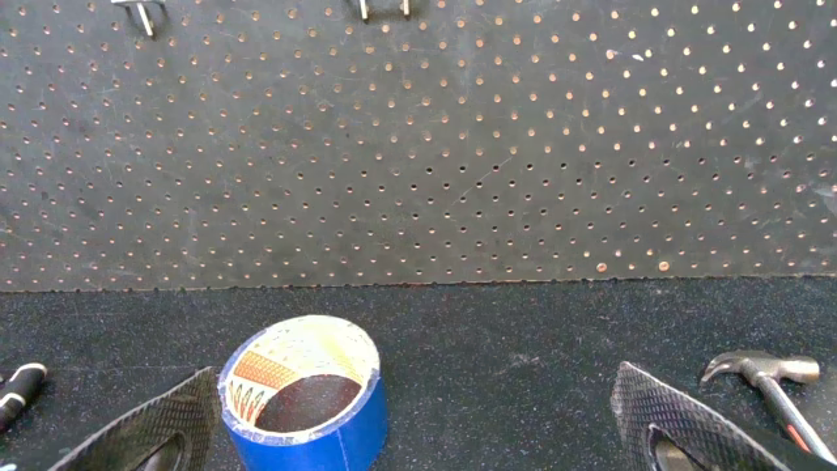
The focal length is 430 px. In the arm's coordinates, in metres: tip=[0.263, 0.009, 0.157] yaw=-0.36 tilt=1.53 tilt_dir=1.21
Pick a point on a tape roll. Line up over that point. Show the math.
Tape roll: pixel (315, 438)
Spot straight below the gripper: below the image
Gap right in the image ≈ -0.057 m
Gap up in the image ≈ 0.058 m
Image right, in the arm's axes = (cos(yaw), sin(yaw)) = (cos(-0.36), sin(-0.36)) = (0.936, -0.352)
Image up, in the arm's axes = (-sin(yaw), cos(yaw)) = (0.352, 0.936)
Move = gap right × image right + gap up × image up = -0.057 × (0.936, -0.352) + 0.058 × (0.352, 0.936) = (-0.033, 0.074) m
Goal = tip + move = (0.263, 0.009) + (-0.033, 0.074) = (0.230, 0.083) m
Distance to move = √((-0.033)² + 0.074²) = 0.081 m
Lined up before the move (within 0.02 m)? 0.081 ≥ 0.02, so no
